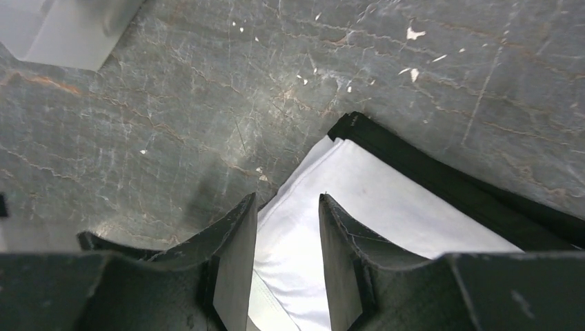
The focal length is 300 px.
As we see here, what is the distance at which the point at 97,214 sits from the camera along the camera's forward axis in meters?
0.281

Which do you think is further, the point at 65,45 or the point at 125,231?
the point at 125,231

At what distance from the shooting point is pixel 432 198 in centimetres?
20.3

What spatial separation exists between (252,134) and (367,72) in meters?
0.094

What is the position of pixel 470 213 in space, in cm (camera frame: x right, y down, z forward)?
(12.0, 3.1, 19.8)

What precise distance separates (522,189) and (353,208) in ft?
0.354

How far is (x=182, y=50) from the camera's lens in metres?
0.230

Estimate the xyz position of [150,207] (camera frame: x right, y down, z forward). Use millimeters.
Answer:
(-126, 37, 265)

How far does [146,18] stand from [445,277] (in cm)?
27.1

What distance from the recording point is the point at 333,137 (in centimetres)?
21.3

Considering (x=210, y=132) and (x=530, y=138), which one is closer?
(x=530, y=138)

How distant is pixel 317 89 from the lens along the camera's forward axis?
210mm

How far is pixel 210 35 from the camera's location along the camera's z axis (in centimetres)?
22.2

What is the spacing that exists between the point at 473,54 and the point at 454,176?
7.7 centimetres

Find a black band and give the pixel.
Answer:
[428,166]

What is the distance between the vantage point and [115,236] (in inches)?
11.05

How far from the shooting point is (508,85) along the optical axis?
18.1cm

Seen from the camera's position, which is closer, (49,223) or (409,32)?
(409,32)
